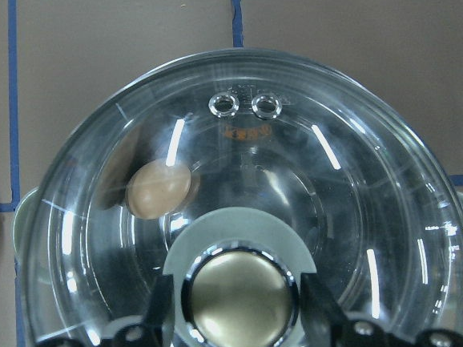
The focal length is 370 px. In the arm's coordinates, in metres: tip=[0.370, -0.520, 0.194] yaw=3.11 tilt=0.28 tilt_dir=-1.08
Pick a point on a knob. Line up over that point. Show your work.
Knob: at (239, 302)
Spot straight below the gripper: (235, 293)
Error right in the picture ≈ 0.003 m
Error up in the picture ≈ 0.001 m
Picture right, in the arm's axes = (cos(yaw), sin(yaw)) = (cos(3.11), sin(3.11)) = (-1.000, 0.032)
Picture up, in the arm's axes = (-sin(yaw), cos(yaw)) = (-0.032, -1.000)
Move = error right · picture right + error up · picture up = 0.003 · (-1.000, 0.032) + 0.001 · (-0.032, -1.000) = (-0.003, -0.001) m
New position = tip + move = (0.370, -0.520) + (-0.003, -0.001) = (0.367, -0.521) m
Length of the move = √((-0.003)² + (-0.001)²) = 0.003 m
Lined up before the move (within 0.02 m)? 0.003 < 0.02, so yes
